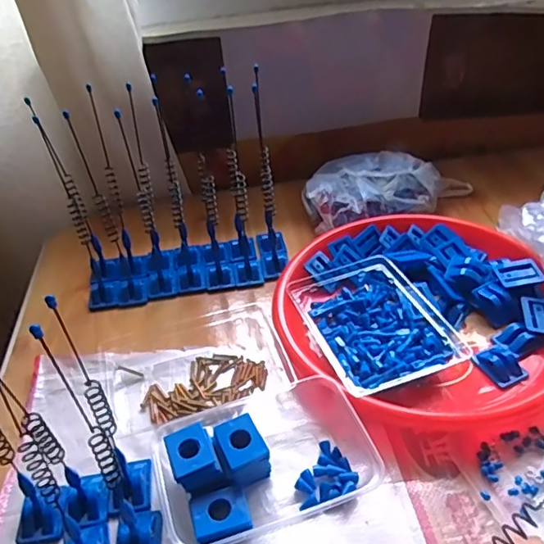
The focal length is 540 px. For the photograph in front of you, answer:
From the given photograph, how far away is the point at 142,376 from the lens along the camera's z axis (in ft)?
1.79

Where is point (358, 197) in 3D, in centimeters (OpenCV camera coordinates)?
(11.1, -9.5, 69.3)

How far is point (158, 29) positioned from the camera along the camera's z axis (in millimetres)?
724

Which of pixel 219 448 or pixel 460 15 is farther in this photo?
pixel 460 15

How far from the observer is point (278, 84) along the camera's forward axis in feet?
2.51

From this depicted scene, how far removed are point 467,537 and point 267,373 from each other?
0.731ft

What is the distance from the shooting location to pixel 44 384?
53.6cm

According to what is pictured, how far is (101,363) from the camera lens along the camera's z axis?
547mm

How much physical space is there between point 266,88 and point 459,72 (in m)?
0.28

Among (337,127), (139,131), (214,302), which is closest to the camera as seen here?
(214,302)

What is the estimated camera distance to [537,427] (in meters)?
0.46

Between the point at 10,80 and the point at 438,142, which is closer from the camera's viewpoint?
the point at 10,80

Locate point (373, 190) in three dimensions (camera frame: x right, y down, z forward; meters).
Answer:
(0.130, -0.105, 0.692)

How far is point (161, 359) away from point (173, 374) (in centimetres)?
2.7

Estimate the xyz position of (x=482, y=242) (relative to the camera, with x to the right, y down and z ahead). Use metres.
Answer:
(0.252, -0.036, 0.644)

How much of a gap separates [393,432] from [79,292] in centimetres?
39.9

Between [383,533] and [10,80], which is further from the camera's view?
[10,80]

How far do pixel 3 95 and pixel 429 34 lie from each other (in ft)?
1.88

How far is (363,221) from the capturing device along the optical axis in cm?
66.3

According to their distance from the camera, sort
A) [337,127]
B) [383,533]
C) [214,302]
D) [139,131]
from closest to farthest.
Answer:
[383,533] → [214,302] → [139,131] → [337,127]

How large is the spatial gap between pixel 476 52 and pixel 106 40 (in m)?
0.50

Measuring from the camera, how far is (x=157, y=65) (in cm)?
72.5

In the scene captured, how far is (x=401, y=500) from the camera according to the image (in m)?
0.43
